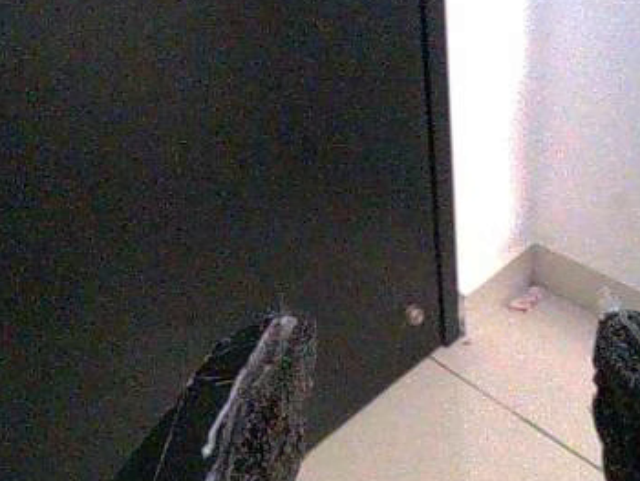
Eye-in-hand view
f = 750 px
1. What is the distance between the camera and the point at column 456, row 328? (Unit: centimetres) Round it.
127 centimetres
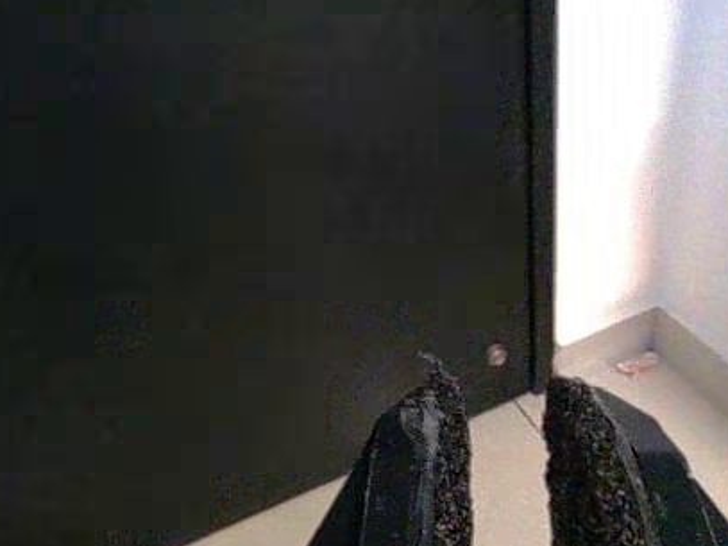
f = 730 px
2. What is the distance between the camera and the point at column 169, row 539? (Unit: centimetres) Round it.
103 centimetres
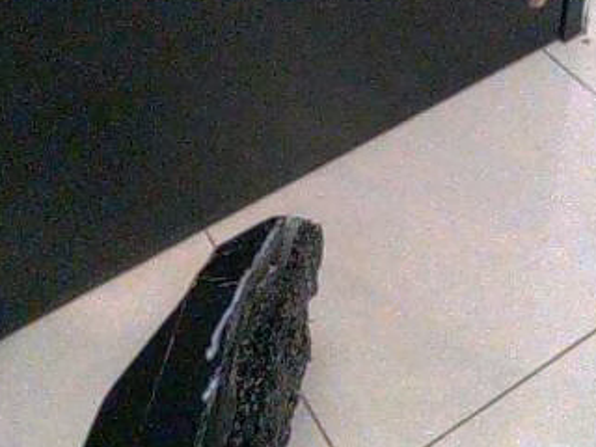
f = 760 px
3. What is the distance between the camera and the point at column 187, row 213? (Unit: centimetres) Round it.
103 centimetres
